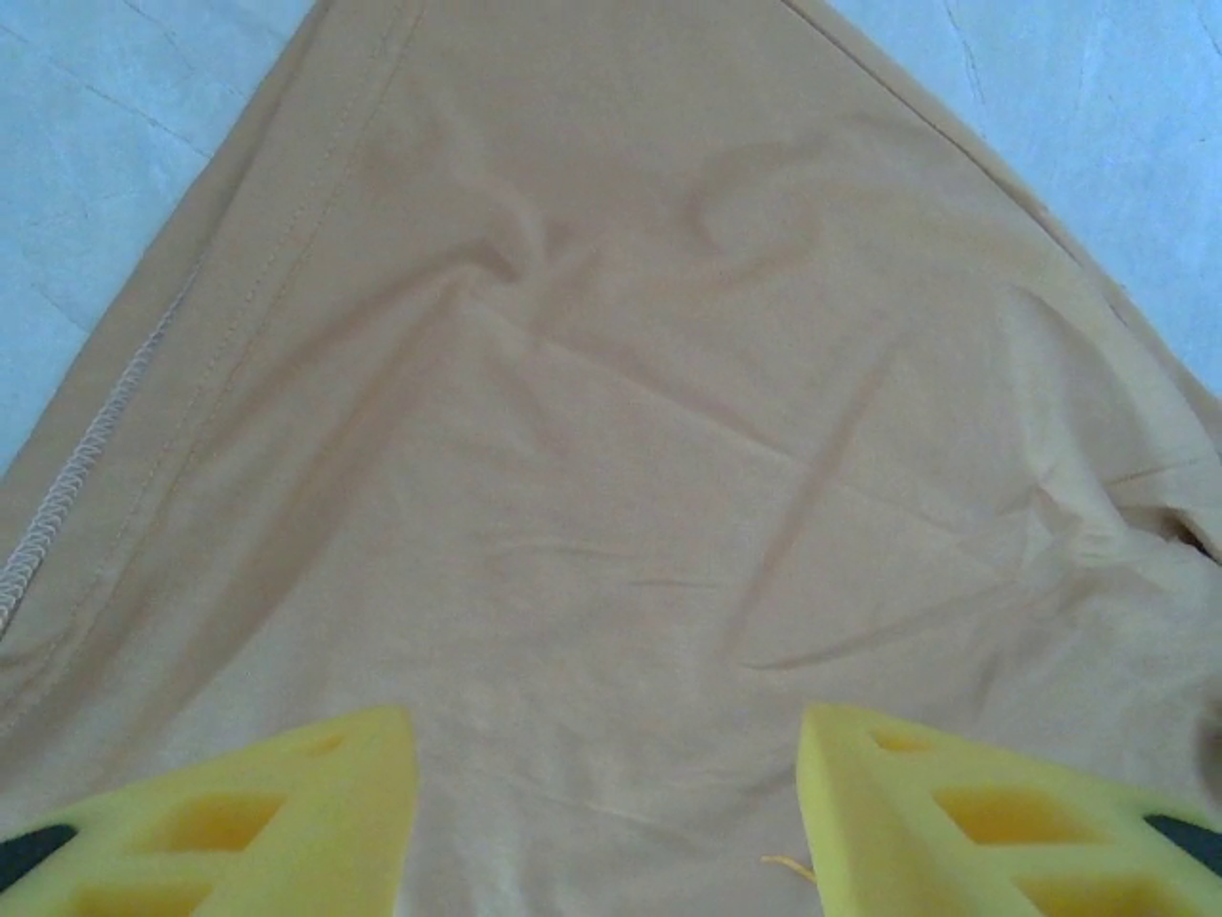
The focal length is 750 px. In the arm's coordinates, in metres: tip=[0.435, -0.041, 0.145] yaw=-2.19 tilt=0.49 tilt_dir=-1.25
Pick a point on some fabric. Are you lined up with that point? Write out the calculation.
Fabric: at (625, 392)
Where the gripper would land: (469, 562)
Error right in the picture ≈ 0.045 m
Error up in the picture ≈ 0.048 m
Picture right, in the arm's axes = (cos(yaw), sin(yaw)) = (cos(-2.19), sin(-2.19)) = (-0.580, -0.814)
Picture up, in the arm's axes = (-sin(yaw), cos(yaw)) = (0.814, -0.580)
Move = error right · picture right + error up · picture up = 0.045 · (-0.580, -0.814) + 0.048 · (0.814, -0.580) = (0.013, -0.064) m
New position = tip + move = (0.435, -0.041) + (0.013, -0.064) = (0.448, -0.105) m
Length of the move = √(0.013² + (-0.064)²) = 0.065 m
Lined up (within 0.02 m)? 0.065 ≥ 0.02, so no
